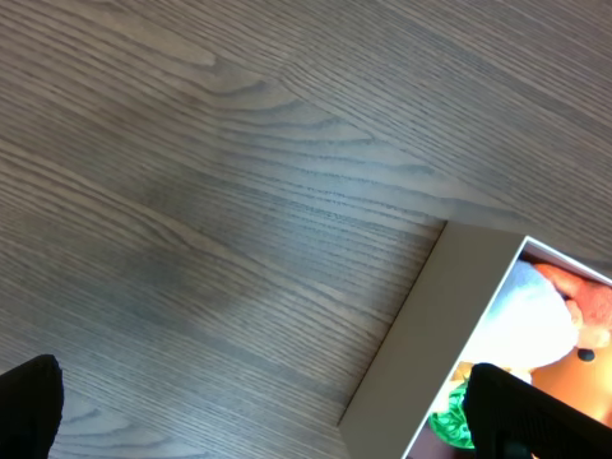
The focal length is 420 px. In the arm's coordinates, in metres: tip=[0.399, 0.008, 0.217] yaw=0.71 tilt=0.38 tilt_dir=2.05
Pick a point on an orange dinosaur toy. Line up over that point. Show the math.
Orange dinosaur toy: pixel (598, 304)
Going straight down, the gripper lands at: (239, 249)
Error right in the picture ≈ 0.221 m
Error up in the picture ≈ -0.024 m
Picture right, in the arm's axes = (cos(yaw), sin(yaw)) = (cos(0.71), sin(0.71)) = (0.758, 0.652)
Picture up, in the arm's axes = (-sin(yaw), cos(yaw)) = (-0.652, 0.758)
Move = error right × picture right + error up × picture up = 0.221 × (0.758, 0.652) + (-0.024) × (-0.652, 0.758) = (0.183, 0.126) m
Goal = tip + move = (0.399, 0.008) + (0.183, 0.126) = (0.582, 0.134) m
Distance to move = √(0.183² + 0.126²) = 0.222 m
Lined up before the move (within 0.02 m)? 0.222 ≥ 0.02, so no
